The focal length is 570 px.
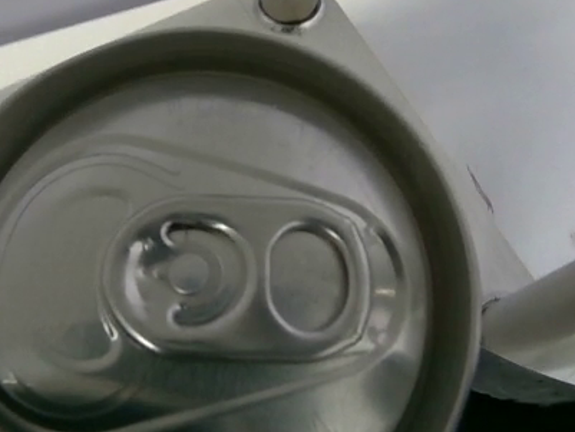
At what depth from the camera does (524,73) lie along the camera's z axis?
304mm

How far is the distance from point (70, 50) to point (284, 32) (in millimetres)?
130

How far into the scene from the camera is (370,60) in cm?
23.3

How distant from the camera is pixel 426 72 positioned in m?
0.302

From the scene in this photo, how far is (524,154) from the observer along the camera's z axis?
289 millimetres

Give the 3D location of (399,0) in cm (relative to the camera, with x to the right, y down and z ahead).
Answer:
(6.3, -12.1, 31.6)

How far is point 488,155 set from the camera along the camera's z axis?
288mm

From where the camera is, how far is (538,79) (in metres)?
0.303

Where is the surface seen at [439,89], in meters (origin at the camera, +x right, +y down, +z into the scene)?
(0.079, -0.066, 0.299)

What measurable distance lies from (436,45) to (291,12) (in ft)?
0.347

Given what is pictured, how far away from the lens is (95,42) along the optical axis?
0.972 ft

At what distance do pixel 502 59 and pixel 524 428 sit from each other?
0.307 m

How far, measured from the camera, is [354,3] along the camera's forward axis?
314 mm

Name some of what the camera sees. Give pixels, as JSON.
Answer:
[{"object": "dark can", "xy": [177, 293]}]
